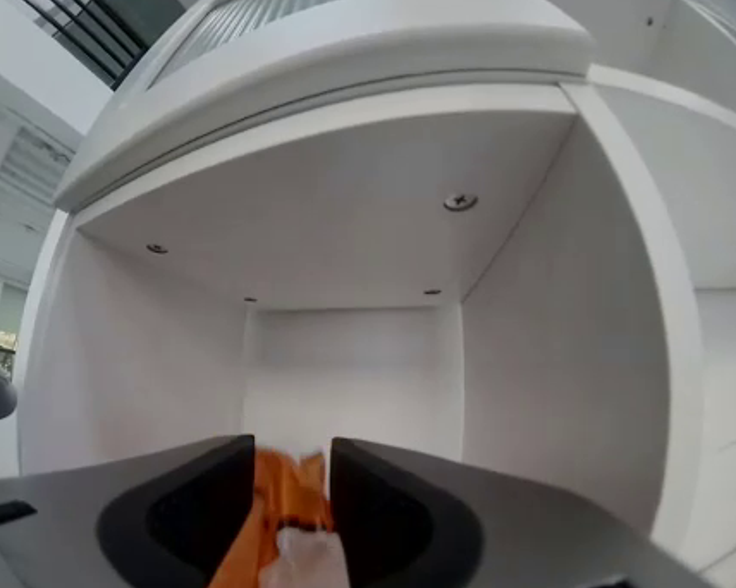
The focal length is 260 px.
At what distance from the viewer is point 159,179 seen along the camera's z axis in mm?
87

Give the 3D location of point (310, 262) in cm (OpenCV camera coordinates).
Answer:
(-3.8, -2.1, 16.9)

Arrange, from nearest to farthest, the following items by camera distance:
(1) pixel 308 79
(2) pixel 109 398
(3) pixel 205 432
(1) pixel 308 79 < (2) pixel 109 398 < (3) pixel 205 432

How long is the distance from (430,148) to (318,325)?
220 mm

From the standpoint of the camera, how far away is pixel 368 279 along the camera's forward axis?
19.9 centimetres

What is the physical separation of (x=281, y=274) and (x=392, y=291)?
0.09 metres

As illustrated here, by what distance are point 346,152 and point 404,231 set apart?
2.35 inches

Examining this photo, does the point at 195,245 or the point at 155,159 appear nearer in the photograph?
the point at 155,159

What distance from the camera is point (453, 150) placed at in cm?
8.9

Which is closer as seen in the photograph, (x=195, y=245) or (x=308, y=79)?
(x=308, y=79)

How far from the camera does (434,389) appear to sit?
241 mm

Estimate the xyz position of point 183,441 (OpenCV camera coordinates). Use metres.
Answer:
(-0.153, 0.129, 0.166)

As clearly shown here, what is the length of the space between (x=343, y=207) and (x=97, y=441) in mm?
211

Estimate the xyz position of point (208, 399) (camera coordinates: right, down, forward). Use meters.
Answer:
(-0.146, 0.102, 0.202)

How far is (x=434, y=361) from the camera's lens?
0.818ft

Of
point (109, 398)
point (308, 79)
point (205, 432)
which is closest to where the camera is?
point (308, 79)

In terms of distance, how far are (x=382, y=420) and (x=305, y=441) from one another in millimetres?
83

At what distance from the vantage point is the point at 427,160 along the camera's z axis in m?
0.09

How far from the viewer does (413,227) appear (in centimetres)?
13.6

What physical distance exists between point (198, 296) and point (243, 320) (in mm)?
71

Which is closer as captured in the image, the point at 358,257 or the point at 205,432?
the point at 358,257

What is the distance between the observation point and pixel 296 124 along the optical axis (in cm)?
8.0

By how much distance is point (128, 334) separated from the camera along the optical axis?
128mm
